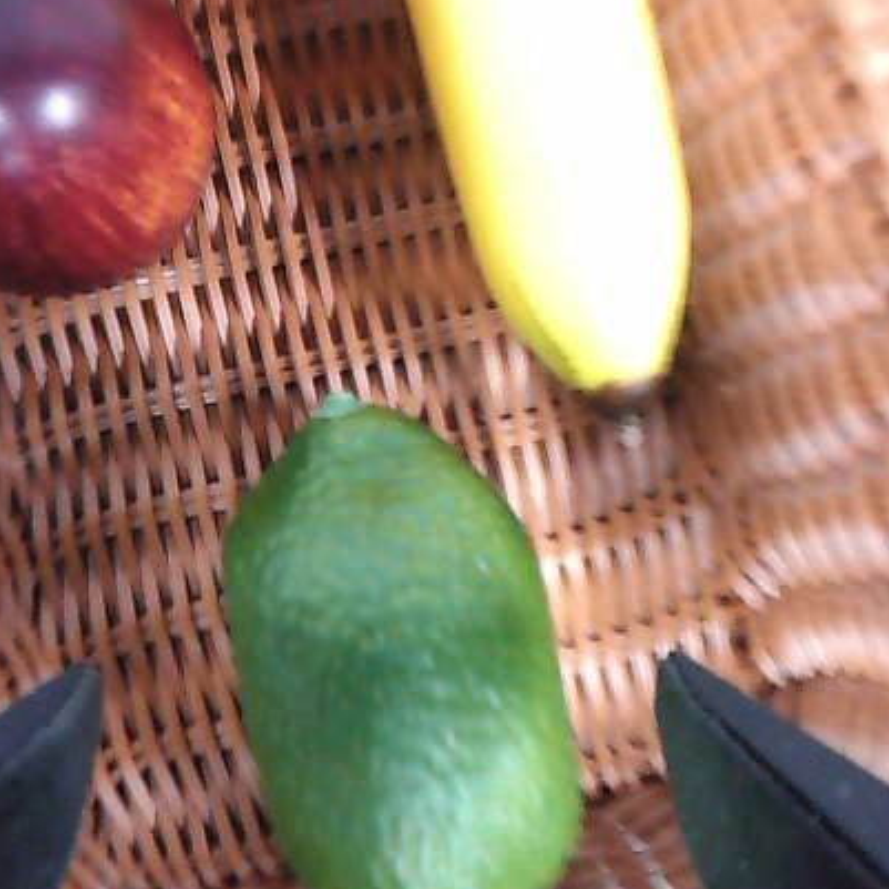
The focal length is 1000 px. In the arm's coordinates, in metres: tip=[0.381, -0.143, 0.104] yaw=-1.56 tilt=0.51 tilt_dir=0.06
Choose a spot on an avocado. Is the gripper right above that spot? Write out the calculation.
Avocado: pixel (400, 675)
Where the gripper would land: (392, 675)
Error right in the picture ≈ 0.001 m
Error up in the picture ≈ 0.000 m
Picture right, in the arm's axes = (cos(yaw), sin(yaw)) = (cos(-1.56), sin(-1.56)) = (0.011, -1.000)
Picture up, in the arm's axes = (-sin(yaw), cos(yaw)) = (1.000, 0.011)
Move = error right · picture right + error up · picture up = 0.001 · (0.011, -1.000) + 0.000 · (1.000, 0.011) = (0.000, -0.001) m
Target = tip + move = (0.381, -0.143) + (0.000, -0.001) = (0.381, -0.144) m
Length of the move = √(0.000² + (-0.001)²) = 0.001 m
Lined up (within 0.02 m)? 0.001 < 0.02, so yes
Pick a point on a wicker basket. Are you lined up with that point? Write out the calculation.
Wicker basket: pixel (808, 466)
Where the gripper would land: (392, 675)
Error right in the picture ≈ 0.070 m
Error up in the picture ≈ 0.032 m
Picture right, in the arm's axes = (cos(yaw), sin(yaw)) = (cos(-1.56), sin(-1.56)) = (0.011, -1.000)
Picture up, in the arm's axes = (-sin(yaw), cos(yaw)) = (1.000, 0.011)
Move = error right · picture right + error up · picture up = 0.070 · (0.011, -1.000) + 0.032 · (1.000, 0.011) = (0.033, -0.070) m
Target = tip + move = (0.381, -0.143) + (0.033, -0.070) = (0.414, -0.213) m
Length of the move = √(0.033² + (-0.070)²) = 0.077 m
Lined up (within 0.02 m)? 0.077 ≥ 0.02, so no
